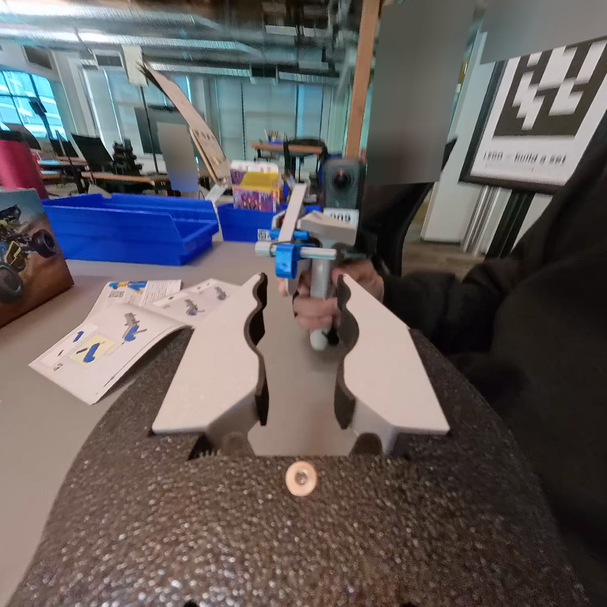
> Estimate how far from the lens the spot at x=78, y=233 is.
0.473 meters
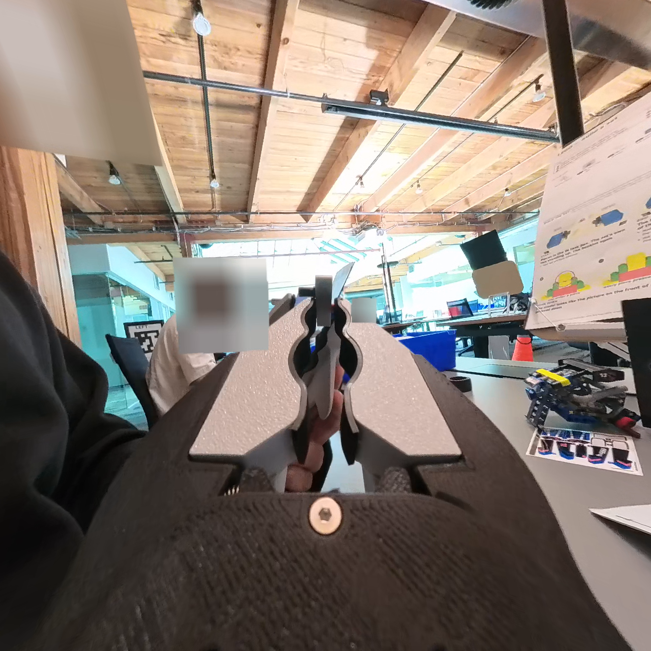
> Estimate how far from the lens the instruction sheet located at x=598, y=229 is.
0.442 meters
